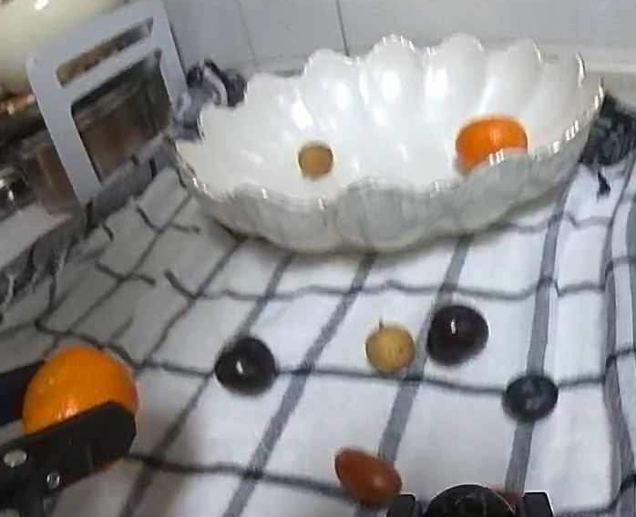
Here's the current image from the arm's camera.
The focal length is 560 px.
Q: Quick one: depth of the spot at pixel (611, 202)? No need to be exact.
A: 32 centimetres
Q: Compute the depth of the spot at pixel (229, 126) in camera coordinates. No need to be exact.
A: 43 centimetres
Q: If I'm looking through this camera, how far away is the spot at pixel (451, 462)? No need to be exact.
A: 20 centimetres
Q: What's the depth of the spot at pixel (299, 246) in this frame? No need to be exact.
A: 31 centimetres
Q: So how far is the spot at pixel (299, 246) from the spot at pixel (611, 202)? No need to be exact.
A: 19 centimetres
Q: Which of these two is further from the camera: the spot at pixel (446, 472), the spot at pixel (273, 314)?
A: the spot at pixel (273, 314)
